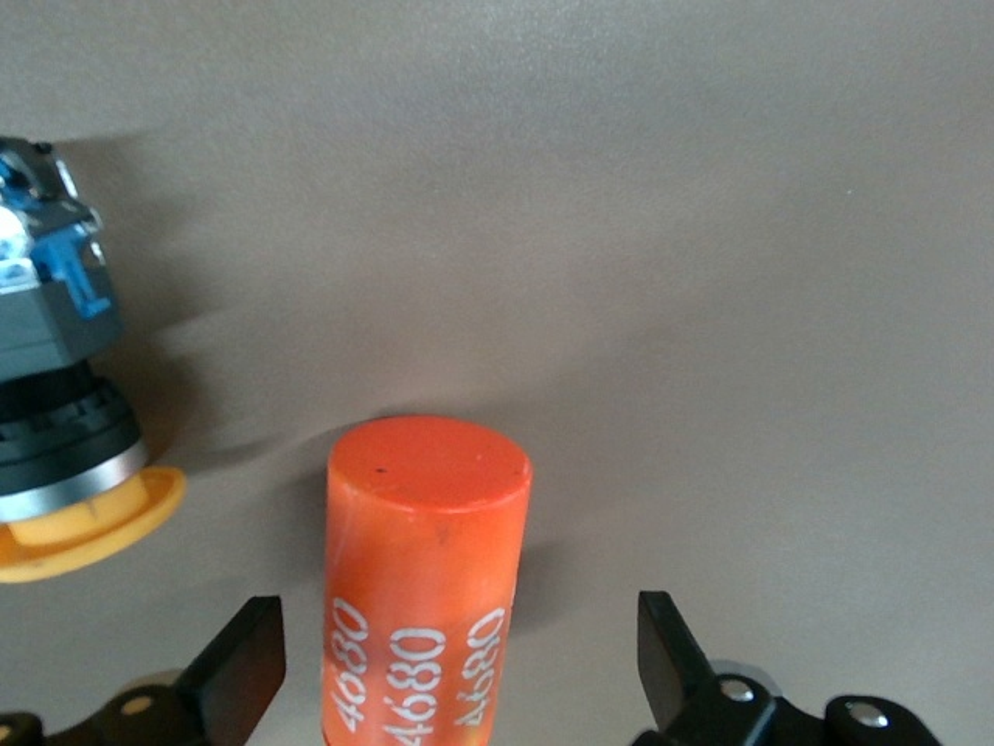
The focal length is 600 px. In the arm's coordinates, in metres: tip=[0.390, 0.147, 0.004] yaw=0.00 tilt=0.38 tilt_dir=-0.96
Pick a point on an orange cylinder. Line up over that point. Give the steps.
Orange cylinder: at (426, 490)
Going straight down, the gripper lands at: (464, 607)
Gap right in the picture ≈ -0.009 m
Gap up in the picture ≈ 0.053 m
Picture right, in the arm's axes = (cos(yaw), sin(yaw)) = (cos(0.00), sin(0.00)) = (1.000, 0.000)
Picture up, in the arm's axes = (-sin(yaw), cos(yaw)) = (0.000, 1.000)
Move = gap right × picture right + gap up × picture up = -0.009 × (1.000, 0.000) + 0.053 × (0.000, 1.000) = (-0.009, 0.053) m
Goal = tip + move = (0.390, 0.147) + (-0.009, 0.053) = (0.381, 0.200) m
Distance to move = √((-0.009)² + 0.053²) = 0.054 m
Lined up before moving (within 0.02 m)? 0.054 ≥ 0.02, so no
